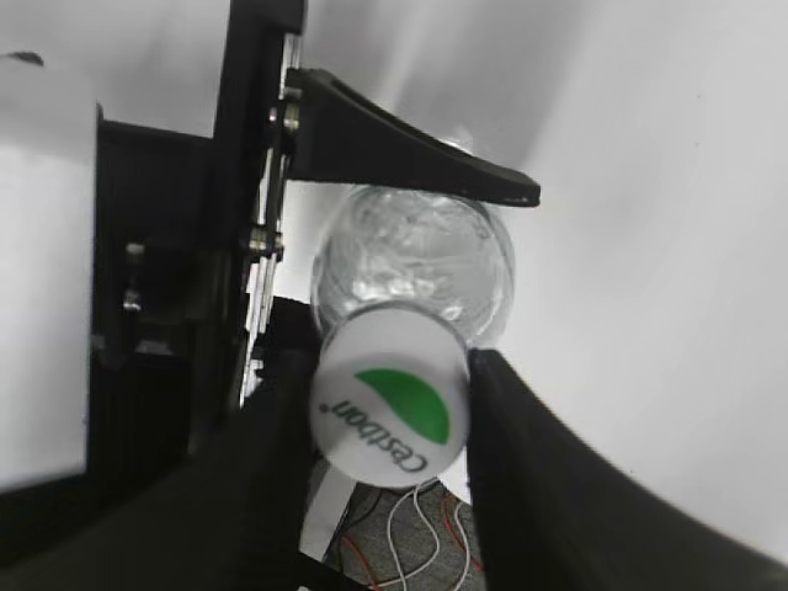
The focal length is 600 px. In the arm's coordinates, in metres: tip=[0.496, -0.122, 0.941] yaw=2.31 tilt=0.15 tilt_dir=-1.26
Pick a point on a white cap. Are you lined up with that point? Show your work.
White cap: pixel (389, 388)
Where the gripper would land: (391, 399)
Offset right in the image ≈ 0.001 m
Offset up in the image ≈ 0.010 m
Image right, in the arm's axes = (cos(yaw), sin(yaw)) = (cos(2.31), sin(2.31)) = (-0.674, 0.739)
Image up, in the arm's axes = (-sin(yaw), cos(yaw)) = (-0.739, -0.674)
Move = offset right * image right + offset up * image up = 0.001 * (-0.674, 0.739) + 0.010 * (-0.739, -0.674) = (-0.008, -0.006) m
Target = tip + move = (0.496, -0.122) + (-0.008, -0.006) = (0.488, -0.128) m
Distance to move = sqrt((-0.008)^2 + (-0.006)^2) = 0.010 m
Lined up (within 0.02 m)? 0.010 < 0.02, so yes
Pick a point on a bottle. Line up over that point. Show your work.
Bottle: pixel (414, 277)
Where the gripper would land: (391, 399)
Offset right in the image ≈ 0.000 m
Offset up in the image ≈ 0.009 m
Image right, in the arm's axes = (cos(yaw), sin(yaw)) = (cos(2.31), sin(2.31)) = (-0.674, 0.739)
Image up, in the arm's axes = (-sin(yaw), cos(yaw)) = (-0.739, -0.674)
Move = offset right * image right + offset up * image up = 0.000 * (-0.674, 0.739) + 0.009 * (-0.739, -0.674) = (-0.007, -0.006) m
Target = tip + move = (0.496, -0.122) + (-0.007, -0.006) = (0.489, -0.128) m
Distance to move = sqrt((-0.007)^2 + (-0.006)^2) = 0.009 m
Lined up before the move (within 0.02 m)? 0.009 < 0.02, so yes
